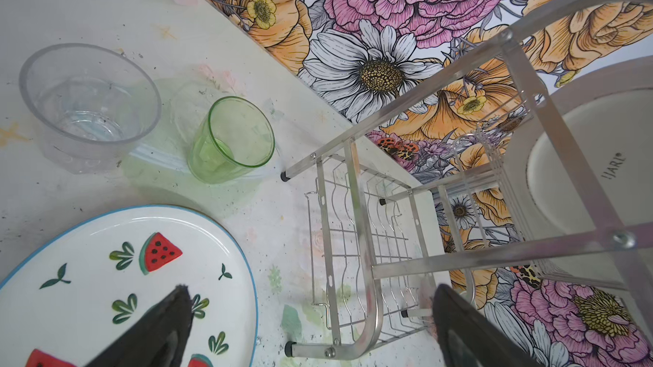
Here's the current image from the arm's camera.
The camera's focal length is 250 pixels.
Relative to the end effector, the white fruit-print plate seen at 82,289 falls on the left.
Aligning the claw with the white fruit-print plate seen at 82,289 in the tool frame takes 7.2 inches left and 3.4 inches down.
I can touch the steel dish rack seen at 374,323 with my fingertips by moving 2.4 inches right, 5.9 inches down and 3.3 inches forward.
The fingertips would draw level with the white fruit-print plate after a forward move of 2.9 inches.
